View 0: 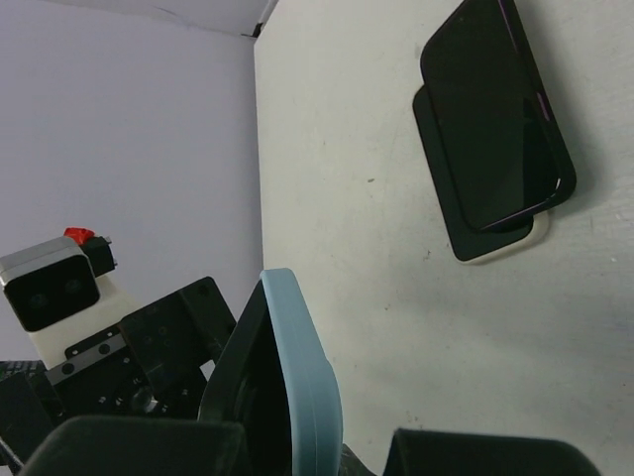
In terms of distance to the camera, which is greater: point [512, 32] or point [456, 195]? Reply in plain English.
That would be point [456, 195].

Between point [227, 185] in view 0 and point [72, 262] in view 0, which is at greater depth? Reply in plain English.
I'd go with point [227, 185] in view 0.

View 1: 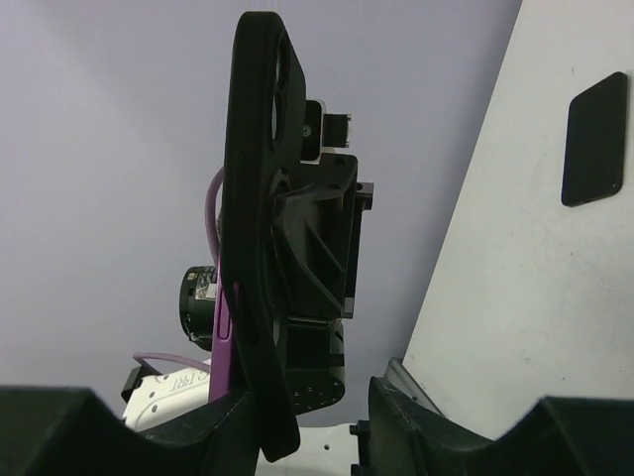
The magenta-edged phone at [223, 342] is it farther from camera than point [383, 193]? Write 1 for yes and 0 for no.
0

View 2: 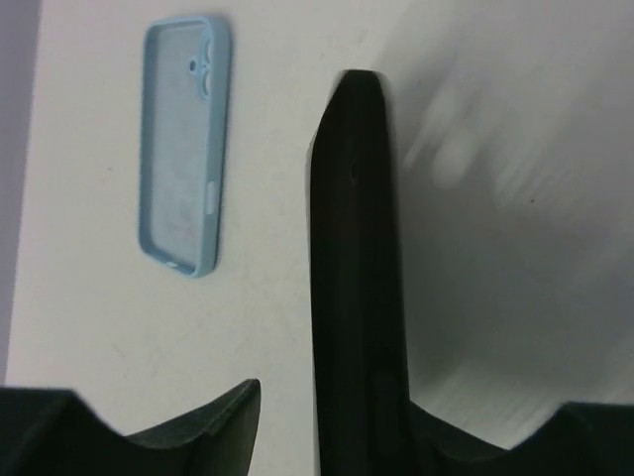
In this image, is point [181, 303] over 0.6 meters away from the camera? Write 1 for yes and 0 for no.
0

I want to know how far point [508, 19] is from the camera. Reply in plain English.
About 0.116 meters from the camera.

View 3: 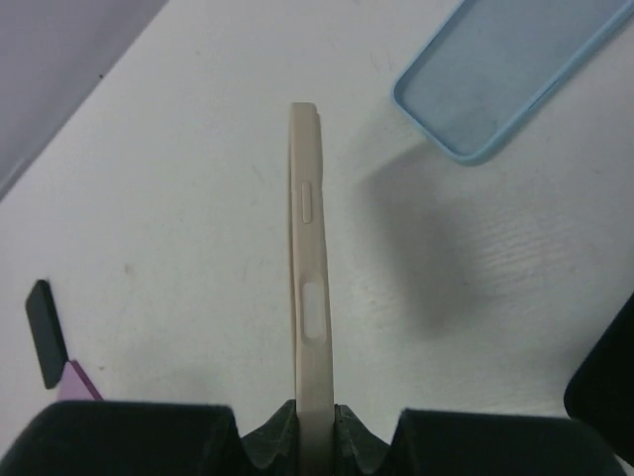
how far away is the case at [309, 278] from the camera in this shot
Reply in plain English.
About 0.111 meters from the camera.

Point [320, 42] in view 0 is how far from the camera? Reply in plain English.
0.442 meters from the camera.

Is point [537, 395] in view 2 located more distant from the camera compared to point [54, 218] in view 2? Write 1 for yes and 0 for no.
0

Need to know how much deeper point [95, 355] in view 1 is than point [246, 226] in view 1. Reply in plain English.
Something like 0.584 meters.

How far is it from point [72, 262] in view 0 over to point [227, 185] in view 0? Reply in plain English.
I'd say 0.541 meters.

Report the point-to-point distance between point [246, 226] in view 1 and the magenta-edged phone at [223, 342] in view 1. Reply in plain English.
It's about 0.043 meters.

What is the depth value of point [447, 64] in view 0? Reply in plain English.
Around 0.261 meters.

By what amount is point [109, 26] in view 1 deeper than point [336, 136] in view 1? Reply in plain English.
About 0.353 meters.

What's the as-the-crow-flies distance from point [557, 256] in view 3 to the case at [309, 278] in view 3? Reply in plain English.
Just about 0.142 meters.

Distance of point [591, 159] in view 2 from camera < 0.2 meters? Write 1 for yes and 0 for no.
1

